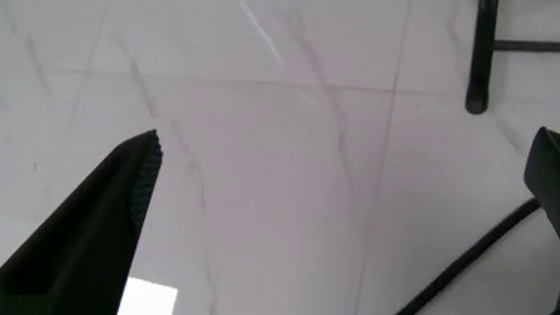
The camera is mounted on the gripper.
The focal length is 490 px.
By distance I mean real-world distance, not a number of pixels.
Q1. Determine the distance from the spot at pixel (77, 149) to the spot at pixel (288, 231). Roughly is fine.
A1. around 56 cm

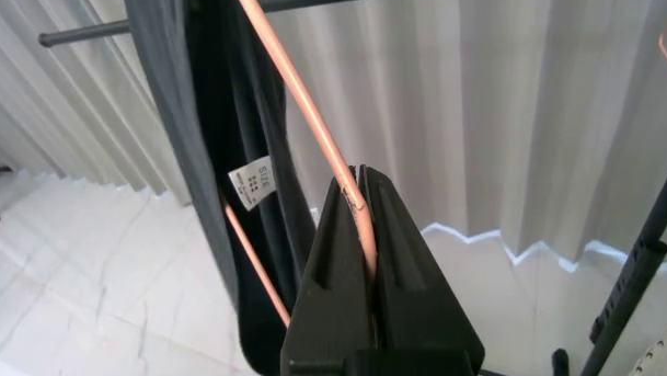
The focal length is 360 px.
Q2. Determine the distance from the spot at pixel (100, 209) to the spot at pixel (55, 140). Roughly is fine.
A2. around 56 cm

